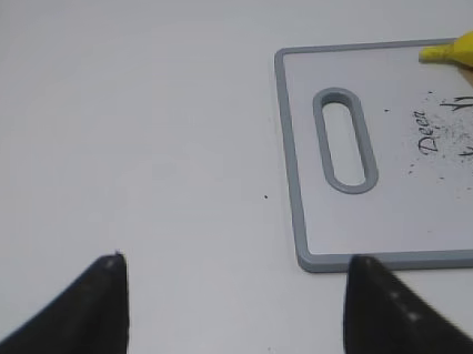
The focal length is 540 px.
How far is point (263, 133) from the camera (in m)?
0.447
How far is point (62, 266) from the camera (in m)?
0.376
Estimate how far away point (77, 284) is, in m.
0.105
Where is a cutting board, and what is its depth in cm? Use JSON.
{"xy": [451, 191], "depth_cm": 39.5}
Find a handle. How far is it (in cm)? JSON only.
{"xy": [332, 95], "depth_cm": 46.4}
